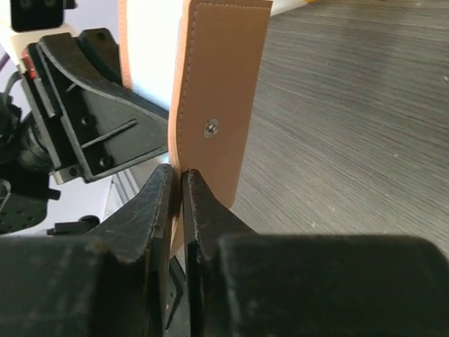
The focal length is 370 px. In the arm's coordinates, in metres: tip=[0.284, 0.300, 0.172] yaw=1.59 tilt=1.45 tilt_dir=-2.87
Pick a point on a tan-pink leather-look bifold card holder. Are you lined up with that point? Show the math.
Tan-pink leather-look bifold card holder: pixel (192, 30)
Spot straight below the gripper: (425, 209)
Offset right in the image ~ 0.043 m (measured parallel to the ground, though from here the point appears left of the landing spot)
Offset up in the image ~ 0.034 m
Image right, in the arm's axes = (cos(yaw), sin(yaw)) = (cos(1.59), sin(1.59)) = (-0.019, 1.000)
Image up, in the arm's axes = (-sin(yaw), cos(yaw)) = (-1.000, -0.019)
Move = offset right * image right + offset up * image up = 0.043 * (-0.019, 1.000) + 0.034 * (-1.000, -0.019) = (-0.035, 0.042) m
Target = tip + move = (0.284, 0.300) + (-0.035, 0.042) = (0.249, 0.342) m
Length of the move = sqrt((-0.035)**2 + 0.042**2) = 0.055 m
Lined up (within 0.02 m)? 0.055 >= 0.02, so no
